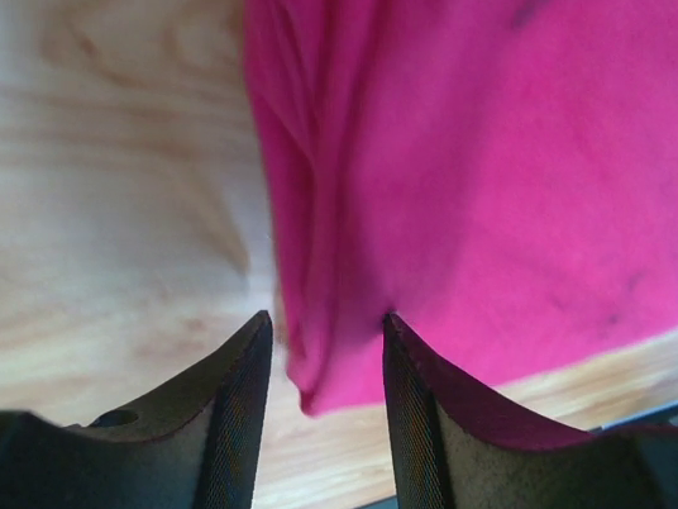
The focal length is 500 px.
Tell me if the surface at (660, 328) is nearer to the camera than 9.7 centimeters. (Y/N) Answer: N.
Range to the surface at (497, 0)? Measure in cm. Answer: 9.4 centimeters.
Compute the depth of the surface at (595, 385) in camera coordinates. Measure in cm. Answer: 37.0 centimeters.
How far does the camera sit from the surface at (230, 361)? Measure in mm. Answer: 102 millimeters.
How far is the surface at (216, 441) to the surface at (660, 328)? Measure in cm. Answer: 20.9 centimeters.
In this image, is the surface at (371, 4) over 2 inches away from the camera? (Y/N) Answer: Y.
